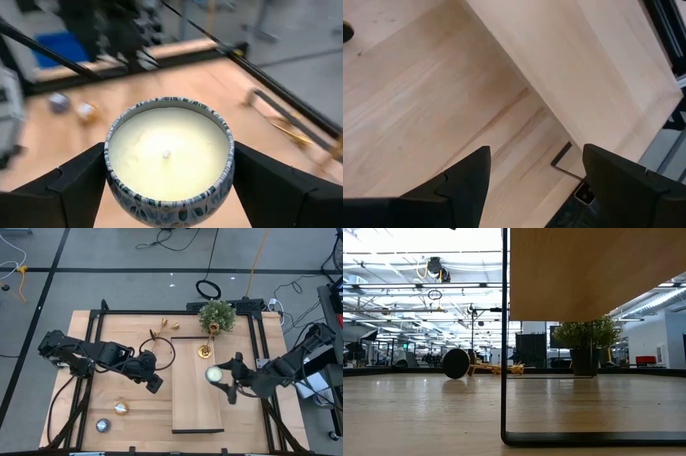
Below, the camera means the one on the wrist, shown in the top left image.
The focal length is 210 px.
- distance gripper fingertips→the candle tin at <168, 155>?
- About 0.5 in from the candle tin at <168, 155>.
